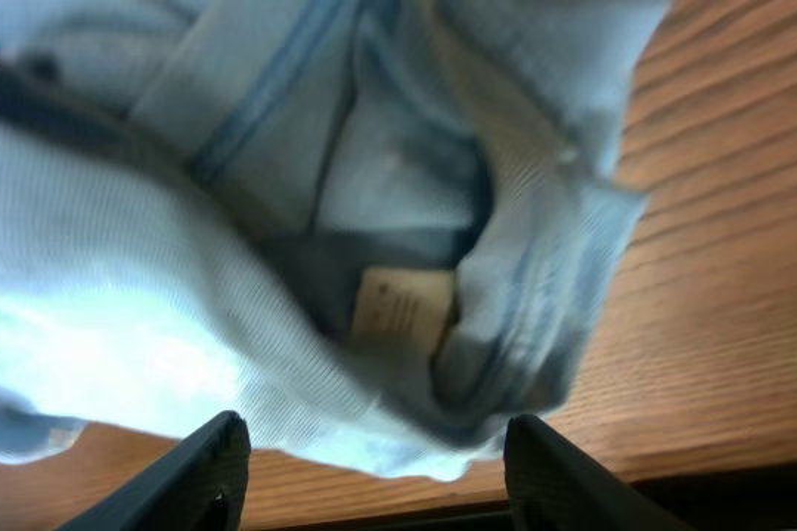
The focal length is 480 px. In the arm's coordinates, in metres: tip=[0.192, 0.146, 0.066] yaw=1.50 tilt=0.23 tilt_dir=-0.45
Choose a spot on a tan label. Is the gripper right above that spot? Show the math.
Tan label: pixel (406, 295)
Going straight down, the gripper lands at: (394, 245)
Error right in the picture ≈ 0.004 m
Error up in the picture ≈ -0.017 m
Picture right, in the arm's axes = (cos(yaw), sin(yaw)) = (cos(1.50), sin(1.50)) = (0.071, 0.997)
Picture up, in the arm's axes = (-sin(yaw), cos(yaw)) = (-0.997, 0.071)
Move = error right × picture right + error up × picture up = 0.004 × (0.071, 0.997) + (-0.017) × (-0.997, 0.071) = (0.017, 0.003) m
Target = tip + move = (0.192, 0.146) + (0.017, 0.003) = (0.209, 0.149) m
Distance to move = √(0.017² + 0.003²) = 0.017 m
Lined up (within 0.02 m)? 0.017 < 0.02, so yes
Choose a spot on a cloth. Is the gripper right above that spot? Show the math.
Cloth: pixel (183, 155)
Going straight down, the gripper lands at: (394, 245)
Error right in the picture ≈ -0.063 m
Error up in the picture ≈ 0.027 m
Picture right, in the arm's axes = (cos(yaw), sin(yaw)) = (cos(1.50), sin(1.50)) = (0.071, 0.997)
Picture up, in the arm's axes = (-sin(yaw), cos(yaw)) = (-0.997, 0.071)
Move = error right × picture right + error up × picture up = -0.063 × (0.071, 0.997) + 0.027 × (-0.997, 0.071) = (-0.031, -0.061) m
Target = tip + move = (0.192, 0.146) + (-0.031, -0.061) = (0.161, 0.085) m
Distance to move = √((-0.031)² + (-0.061)²) = 0.068 m
Lined up (within 0.02 m)? 0.068 ≥ 0.02, so no
